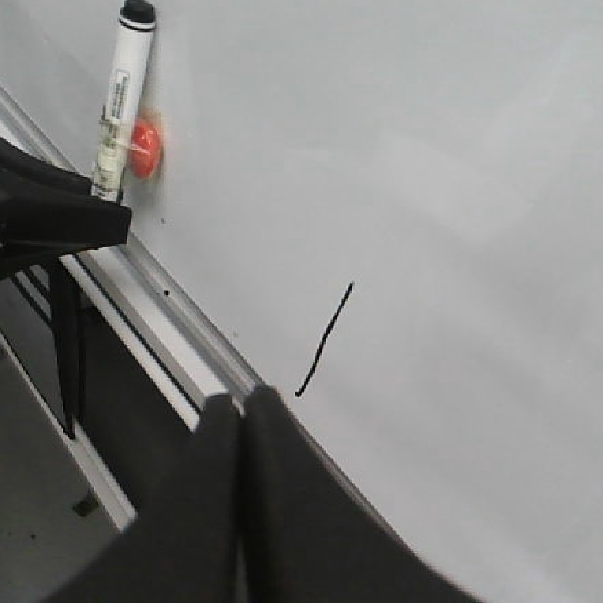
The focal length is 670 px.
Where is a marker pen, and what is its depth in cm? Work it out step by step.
Pixel: (137, 13)
Edges: (106, 199), (141, 0)
Size in the image = sqrt((141 - 106)^2 + (199 - 0)^2) = 202 px
Actual size: about 9.8 cm
Distance = focal length * actual size / size in the image = 670 * 9.8 / 202 = 32.5 cm
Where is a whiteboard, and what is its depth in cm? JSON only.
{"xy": [438, 126], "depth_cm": 20.4}
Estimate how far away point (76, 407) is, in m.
0.714
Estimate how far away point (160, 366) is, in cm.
45.7
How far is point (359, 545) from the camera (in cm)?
6.9
